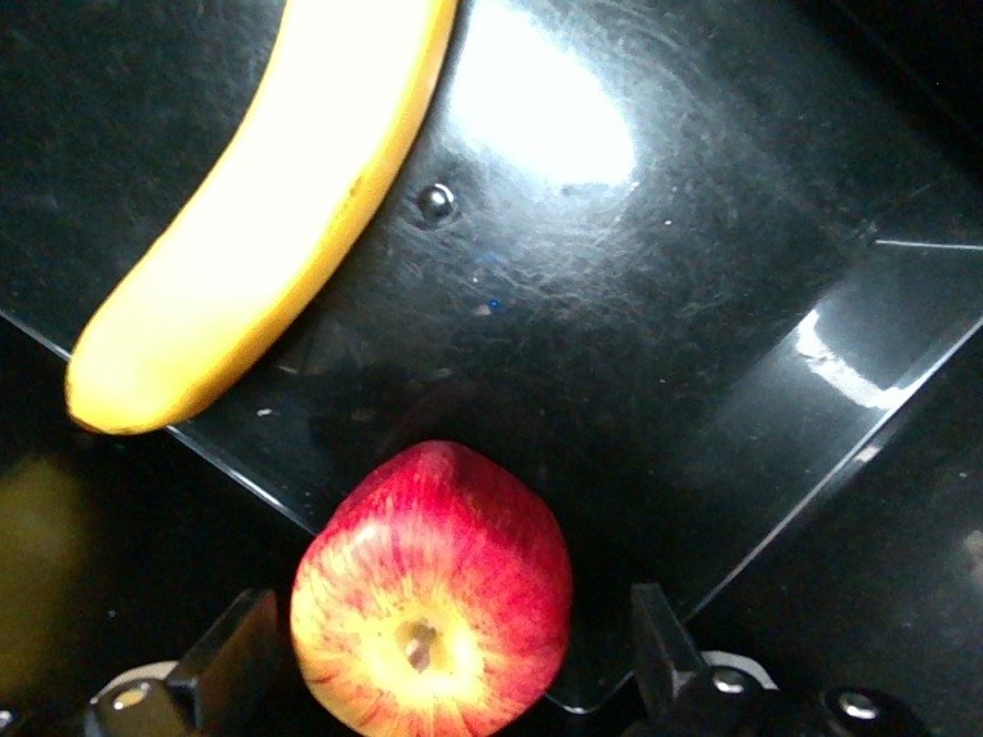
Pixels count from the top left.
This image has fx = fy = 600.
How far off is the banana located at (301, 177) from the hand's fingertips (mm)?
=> Around 117 millimetres.
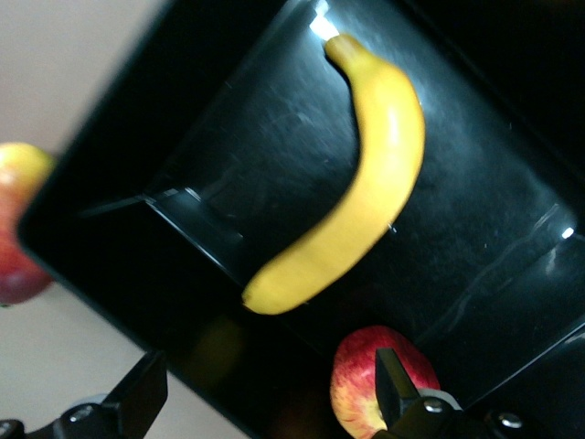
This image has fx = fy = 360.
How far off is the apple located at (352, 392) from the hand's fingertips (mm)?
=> Around 89 millimetres.
